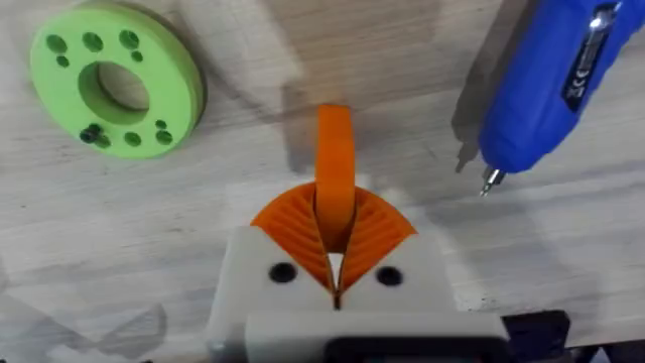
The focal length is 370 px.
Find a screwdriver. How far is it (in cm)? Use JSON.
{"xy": [576, 35], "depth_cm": 17.0}
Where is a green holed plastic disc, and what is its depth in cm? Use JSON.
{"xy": [104, 33], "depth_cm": 18.7}
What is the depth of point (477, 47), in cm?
21.3
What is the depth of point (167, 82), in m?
0.202
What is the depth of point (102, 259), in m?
0.308
